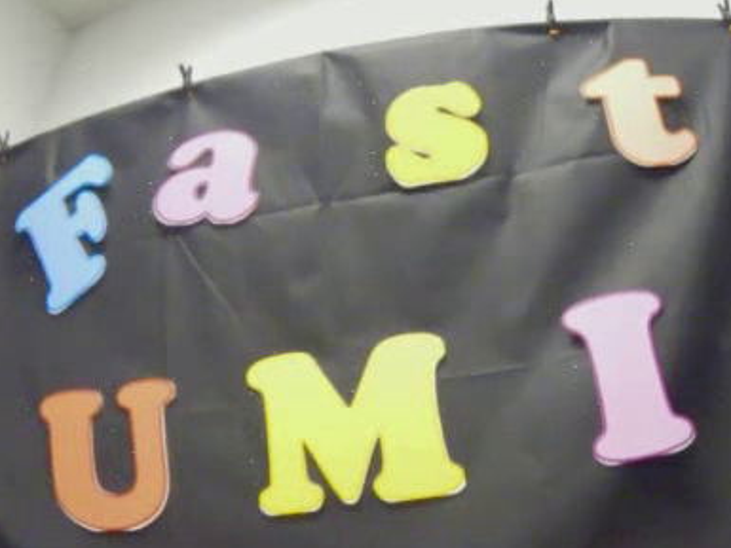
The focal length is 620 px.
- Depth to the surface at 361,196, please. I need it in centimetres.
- The depth is 114.6 centimetres.
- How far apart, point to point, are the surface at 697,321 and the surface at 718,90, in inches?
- Somewhere around 21.3 inches.
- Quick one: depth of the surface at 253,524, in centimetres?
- That's 97.4 centimetres.
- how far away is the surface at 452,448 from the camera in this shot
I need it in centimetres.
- 94.4 centimetres from the camera.
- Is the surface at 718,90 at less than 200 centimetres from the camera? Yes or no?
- Yes
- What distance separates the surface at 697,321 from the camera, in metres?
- That's 0.866 metres.
